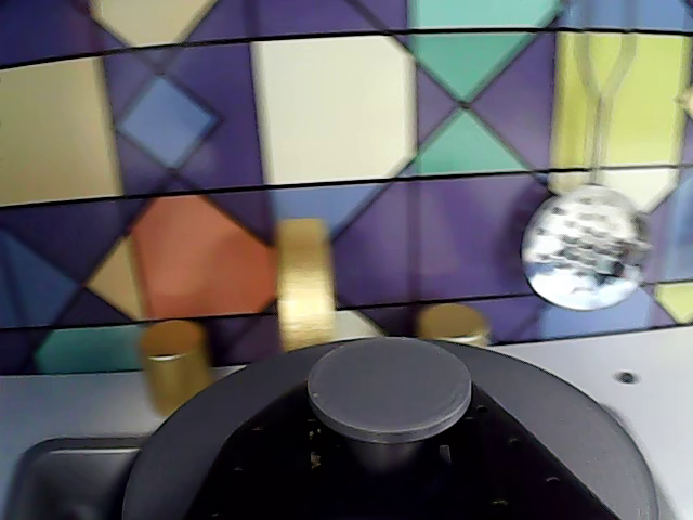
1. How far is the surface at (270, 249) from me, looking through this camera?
Roughly 12.3 in.
